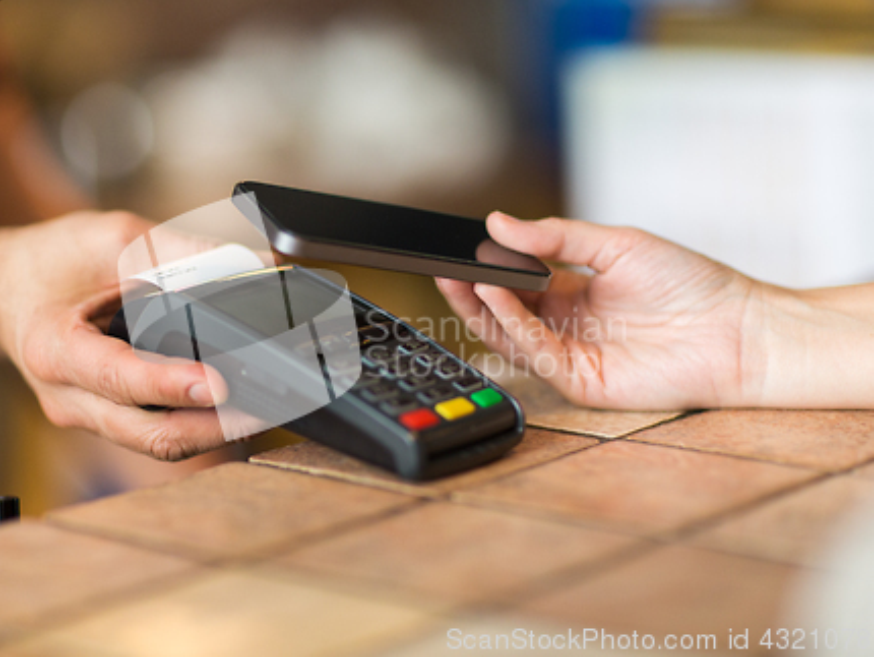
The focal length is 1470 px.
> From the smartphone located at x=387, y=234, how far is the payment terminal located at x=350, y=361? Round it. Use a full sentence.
Taking depth into account, the smartphone located at x=387, y=234 and the payment terminal located at x=350, y=361 are 6 cm apart.
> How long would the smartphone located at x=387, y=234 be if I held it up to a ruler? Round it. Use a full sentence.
From one end to the other, the smartphone located at x=387, y=234 is roughly 13 cm.
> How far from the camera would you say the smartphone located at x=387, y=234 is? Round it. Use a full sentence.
The smartphone located at x=387, y=234 has a depth from the camera of 60 cm.
